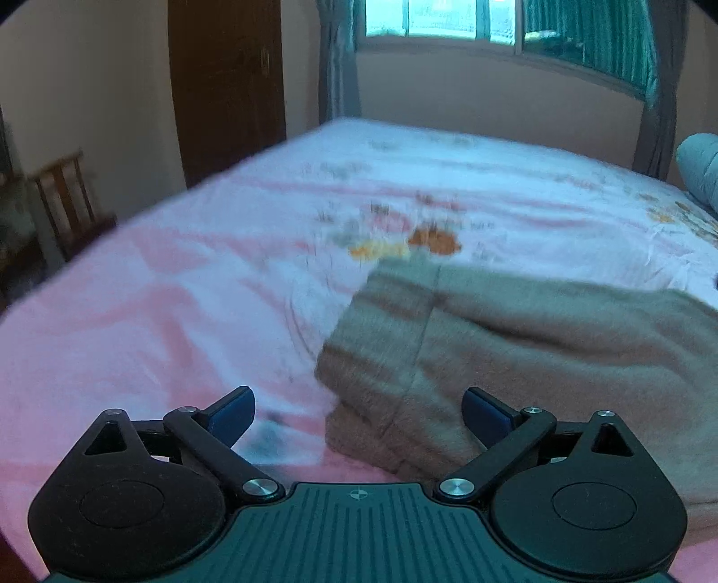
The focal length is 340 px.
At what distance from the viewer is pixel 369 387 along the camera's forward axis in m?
0.14

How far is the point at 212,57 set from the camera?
4.582 feet

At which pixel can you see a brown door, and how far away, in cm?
(225, 90), 151.5 cm

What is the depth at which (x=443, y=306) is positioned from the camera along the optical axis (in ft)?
0.60

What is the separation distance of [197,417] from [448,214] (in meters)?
0.39

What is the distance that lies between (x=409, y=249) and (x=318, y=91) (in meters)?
1.55

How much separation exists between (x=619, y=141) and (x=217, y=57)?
89.34 inches

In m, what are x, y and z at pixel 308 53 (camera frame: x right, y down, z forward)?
(-0.264, -1.312, 1.331)

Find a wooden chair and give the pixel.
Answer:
(67, 202)

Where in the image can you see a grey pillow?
[700,171]

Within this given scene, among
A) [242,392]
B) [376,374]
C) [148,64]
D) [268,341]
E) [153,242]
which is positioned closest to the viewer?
[242,392]

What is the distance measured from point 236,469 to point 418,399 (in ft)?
0.29

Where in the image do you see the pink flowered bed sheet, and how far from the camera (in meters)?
(180, 314), 0.232 meters

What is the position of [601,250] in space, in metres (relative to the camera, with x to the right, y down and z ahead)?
(0.299, -0.075, 0.334)

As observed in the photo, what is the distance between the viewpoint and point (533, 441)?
7.6 centimetres

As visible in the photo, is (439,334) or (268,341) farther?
(268,341)

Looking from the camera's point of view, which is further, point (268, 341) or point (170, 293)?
point (170, 293)

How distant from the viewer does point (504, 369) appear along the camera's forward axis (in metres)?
0.15

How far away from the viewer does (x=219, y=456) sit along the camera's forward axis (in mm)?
71

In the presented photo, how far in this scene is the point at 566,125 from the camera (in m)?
1.25

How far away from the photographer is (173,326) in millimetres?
222
